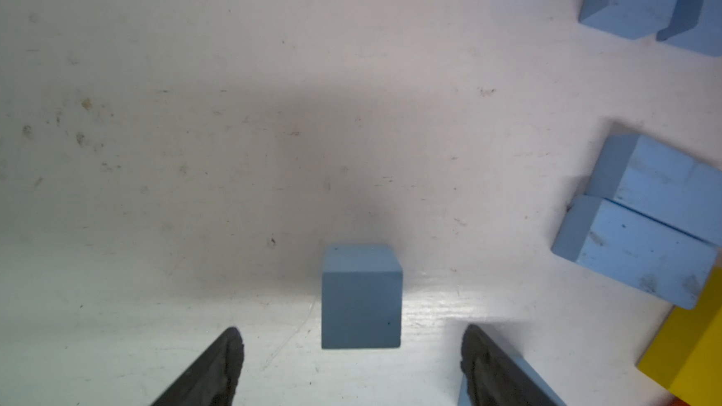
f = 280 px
**Question:** Suppose the blue building block @ (362, 269) stays put and the yellow block @ (680, 360) is blown away from it. Would the yellow block @ (680, 360) drift to the right in the photo?
Options: no | yes
**Answer:** yes

**Question:** Would a right-to-left scan of this photo reach the yellow block @ (680, 360) before the blue building block @ (362, 269)?
Options: no | yes
**Answer:** yes

**Question:** Rejecting the object shown lower in the frame, which of the blue building block @ (362, 269) or the yellow block @ (680, 360) would be chosen?
Options: the blue building block | the yellow block
**Answer:** the blue building block

